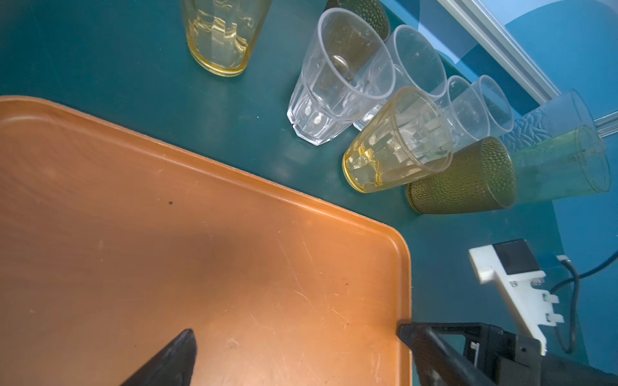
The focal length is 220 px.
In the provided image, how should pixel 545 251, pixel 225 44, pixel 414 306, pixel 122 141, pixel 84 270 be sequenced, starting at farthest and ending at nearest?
1. pixel 545 251
2. pixel 414 306
3. pixel 225 44
4. pixel 122 141
5. pixel 84 270

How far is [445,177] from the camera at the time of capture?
250 millimetres

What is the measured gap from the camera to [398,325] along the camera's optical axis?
0.242 meters

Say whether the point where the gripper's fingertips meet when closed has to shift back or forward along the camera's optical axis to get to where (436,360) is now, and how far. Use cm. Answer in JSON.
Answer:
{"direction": "back", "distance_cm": 1.8}

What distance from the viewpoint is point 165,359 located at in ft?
0.244

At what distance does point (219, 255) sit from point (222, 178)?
6.4cm

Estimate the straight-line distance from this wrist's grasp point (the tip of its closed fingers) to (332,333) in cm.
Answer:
12.7

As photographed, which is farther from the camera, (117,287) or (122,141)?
(122,141)

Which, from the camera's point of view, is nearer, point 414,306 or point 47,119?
point 47,119

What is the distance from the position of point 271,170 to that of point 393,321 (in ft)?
0.666

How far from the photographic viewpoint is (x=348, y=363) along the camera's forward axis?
206 mm

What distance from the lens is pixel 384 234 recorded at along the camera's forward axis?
264 mm

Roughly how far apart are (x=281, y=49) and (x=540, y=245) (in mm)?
620

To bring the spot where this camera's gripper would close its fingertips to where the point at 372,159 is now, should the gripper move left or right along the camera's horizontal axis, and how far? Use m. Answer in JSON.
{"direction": "right", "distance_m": 0.070}

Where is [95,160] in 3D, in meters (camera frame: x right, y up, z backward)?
(-0.154, 0.036, -0.159)

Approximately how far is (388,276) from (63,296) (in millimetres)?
277

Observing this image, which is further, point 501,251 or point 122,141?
point 501,251

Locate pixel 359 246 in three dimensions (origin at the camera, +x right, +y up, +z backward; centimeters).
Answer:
(6.1, -3.6, -24.3)

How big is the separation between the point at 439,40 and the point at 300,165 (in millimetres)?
452

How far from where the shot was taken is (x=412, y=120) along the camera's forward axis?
23.2 centimetres

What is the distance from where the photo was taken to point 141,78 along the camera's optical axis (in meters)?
0.186

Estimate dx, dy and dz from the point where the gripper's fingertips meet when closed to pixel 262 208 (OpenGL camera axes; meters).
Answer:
(-0.039, 0.054, -0.109)

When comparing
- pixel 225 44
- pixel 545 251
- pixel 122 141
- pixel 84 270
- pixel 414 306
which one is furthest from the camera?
pixel 545 251

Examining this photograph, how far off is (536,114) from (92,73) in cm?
53.4

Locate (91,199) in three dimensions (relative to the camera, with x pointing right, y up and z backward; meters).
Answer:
(-0.151, 0.009, -0.153)

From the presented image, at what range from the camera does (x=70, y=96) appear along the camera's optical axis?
16.2cm

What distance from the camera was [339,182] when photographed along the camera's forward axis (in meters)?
0.257
